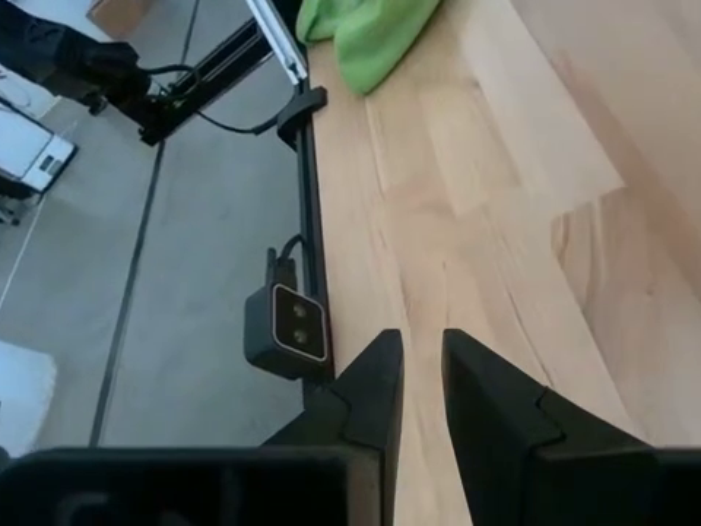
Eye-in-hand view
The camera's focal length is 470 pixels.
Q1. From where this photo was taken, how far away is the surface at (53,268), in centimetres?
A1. 317.6 centimetres

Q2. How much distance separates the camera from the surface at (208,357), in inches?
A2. 69.9 inches

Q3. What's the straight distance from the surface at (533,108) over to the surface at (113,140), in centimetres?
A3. 400.0 centimetres

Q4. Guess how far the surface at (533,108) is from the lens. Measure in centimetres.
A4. 29.8 centimetres

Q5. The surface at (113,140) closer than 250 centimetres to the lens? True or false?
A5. false

